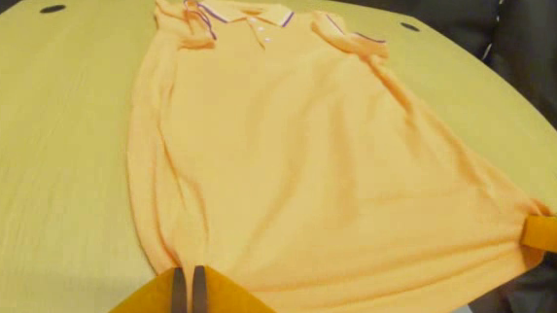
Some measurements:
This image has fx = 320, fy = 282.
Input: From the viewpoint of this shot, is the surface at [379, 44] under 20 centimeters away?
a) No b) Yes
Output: a) No
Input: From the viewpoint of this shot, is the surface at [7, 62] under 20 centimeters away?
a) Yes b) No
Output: b) No
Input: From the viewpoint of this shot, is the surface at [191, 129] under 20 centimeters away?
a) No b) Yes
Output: a) No
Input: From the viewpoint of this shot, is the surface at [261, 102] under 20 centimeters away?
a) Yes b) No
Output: b) No
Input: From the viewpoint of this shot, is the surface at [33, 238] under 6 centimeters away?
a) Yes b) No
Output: b) No
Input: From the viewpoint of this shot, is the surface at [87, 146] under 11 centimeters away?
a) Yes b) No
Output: b) No
